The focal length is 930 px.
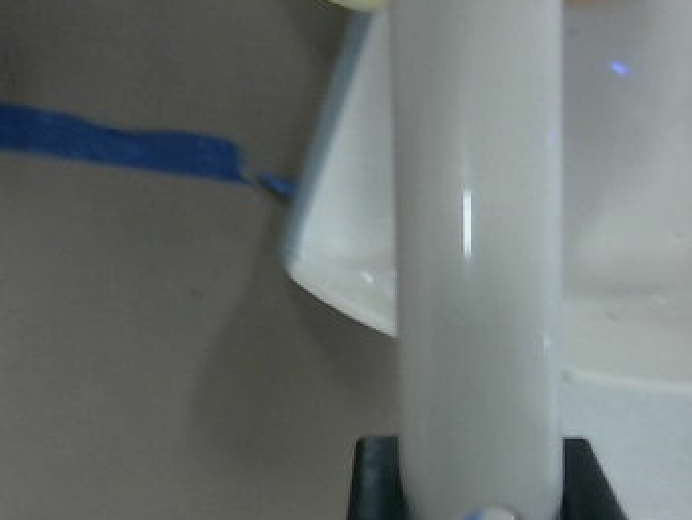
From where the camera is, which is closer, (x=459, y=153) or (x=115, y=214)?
(x=459, y=153)

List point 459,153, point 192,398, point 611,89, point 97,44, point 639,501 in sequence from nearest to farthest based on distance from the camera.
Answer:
point 459,153 → point 97,44 → point 192,398 → point 611,89 → point 639,501

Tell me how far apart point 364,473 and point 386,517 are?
0.012 meters

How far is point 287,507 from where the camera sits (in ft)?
0.787

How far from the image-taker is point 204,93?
21.1 cm

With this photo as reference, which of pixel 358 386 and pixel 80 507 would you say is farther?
pixel 358 386

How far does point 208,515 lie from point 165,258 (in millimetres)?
67

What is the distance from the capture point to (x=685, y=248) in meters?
0.256

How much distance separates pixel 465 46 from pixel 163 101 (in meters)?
0.099

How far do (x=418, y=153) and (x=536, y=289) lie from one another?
0.026 metres

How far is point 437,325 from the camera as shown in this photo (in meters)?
0.133

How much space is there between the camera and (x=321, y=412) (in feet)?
0.781

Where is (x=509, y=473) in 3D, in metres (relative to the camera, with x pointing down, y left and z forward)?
(0.031, -0.024, 0.134)

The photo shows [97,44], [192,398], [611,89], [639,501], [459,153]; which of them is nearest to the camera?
[459,153]

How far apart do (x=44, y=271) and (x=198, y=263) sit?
34 millimetres

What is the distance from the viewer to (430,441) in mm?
135

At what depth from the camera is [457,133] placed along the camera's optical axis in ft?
0.424

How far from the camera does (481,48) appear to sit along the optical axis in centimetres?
12.8

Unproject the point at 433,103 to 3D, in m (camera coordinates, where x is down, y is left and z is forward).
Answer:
(-0.022, -0.012, 0.130)

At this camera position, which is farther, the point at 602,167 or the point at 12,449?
the point at 602,167

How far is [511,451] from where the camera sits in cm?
13.4

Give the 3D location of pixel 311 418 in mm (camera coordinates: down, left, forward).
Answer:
(41, 9, 237)

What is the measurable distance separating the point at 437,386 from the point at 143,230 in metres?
0.101
